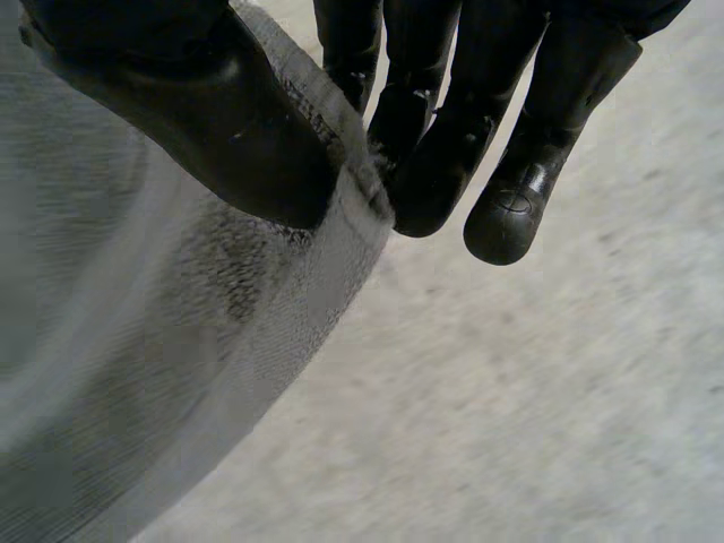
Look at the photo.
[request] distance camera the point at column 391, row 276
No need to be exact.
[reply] around 0.57 m
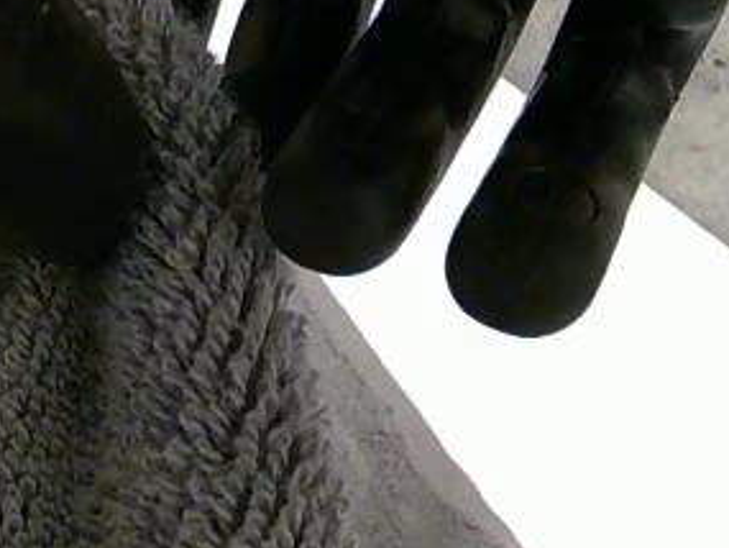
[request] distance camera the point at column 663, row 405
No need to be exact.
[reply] around 0.45 m
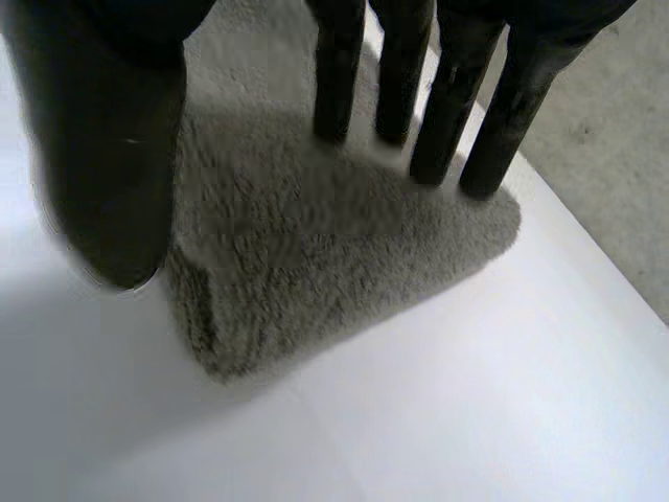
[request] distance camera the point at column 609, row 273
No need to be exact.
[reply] around 0.51 m
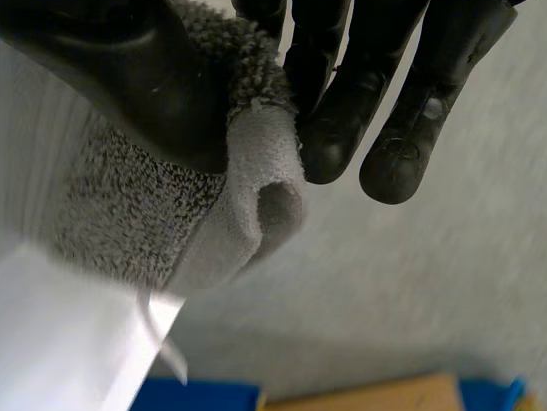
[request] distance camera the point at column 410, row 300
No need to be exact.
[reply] around 0.73 m
